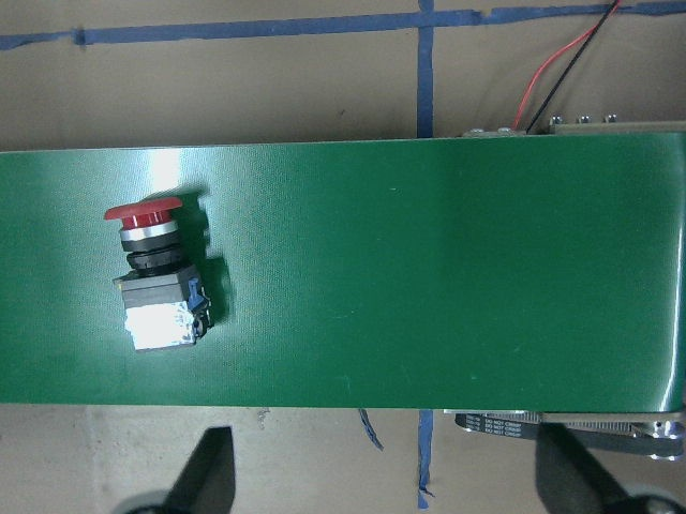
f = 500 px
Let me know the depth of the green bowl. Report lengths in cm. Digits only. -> Can't see any green bowl
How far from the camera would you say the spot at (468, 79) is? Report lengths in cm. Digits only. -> 32.5
